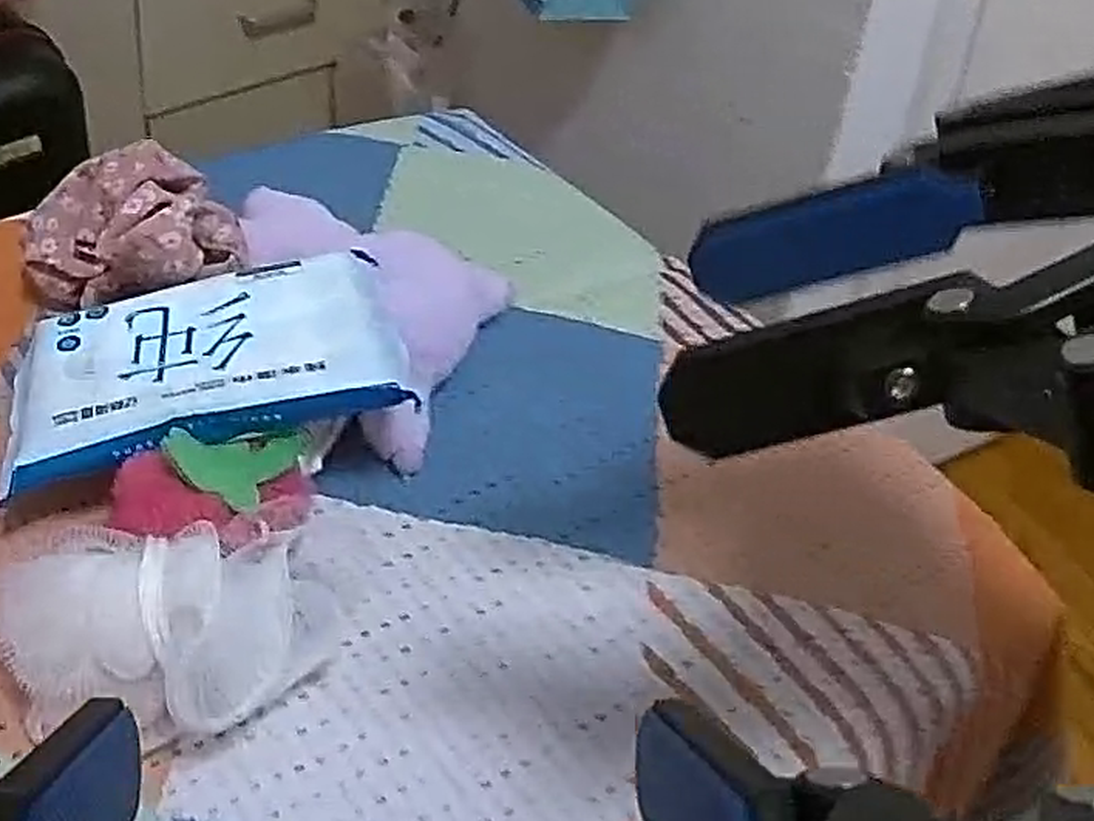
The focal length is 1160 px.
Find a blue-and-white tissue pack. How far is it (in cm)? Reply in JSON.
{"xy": [281, 345], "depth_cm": 34.7}
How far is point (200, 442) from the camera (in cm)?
33.5
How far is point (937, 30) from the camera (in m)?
0.824
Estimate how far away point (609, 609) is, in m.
0.346
